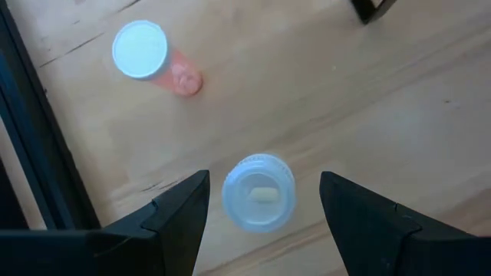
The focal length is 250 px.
**Question:** Could the gripper sweep through the whole right half of the photo and hit the cap seen at (140,45)?
**Answer:** no

**Question:** To centre the pink medicine bottle seen at (152,62) in a zoomed-in view, which direction should the view window pan, left or right?
**Answer:** left

**Question:** Sliding the pink medicine bottle seen at (152,62) straight sideways out of the frame, which way is the shorter trip, left or right?
**Answer:** left

